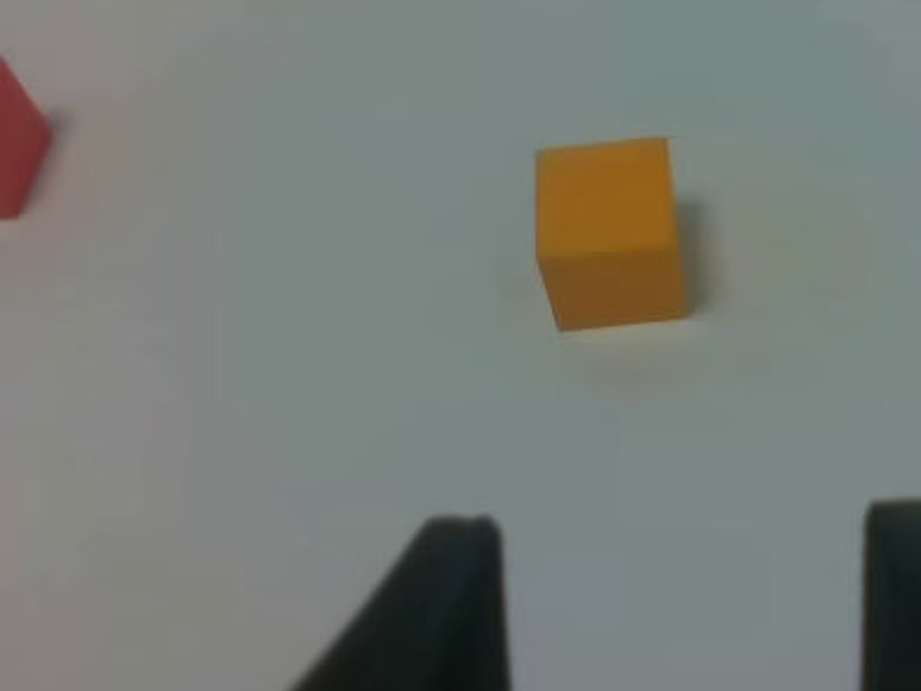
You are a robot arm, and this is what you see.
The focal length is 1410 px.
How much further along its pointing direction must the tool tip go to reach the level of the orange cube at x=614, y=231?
approx. 26.1 cm
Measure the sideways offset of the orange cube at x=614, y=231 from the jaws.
0.4 cm left
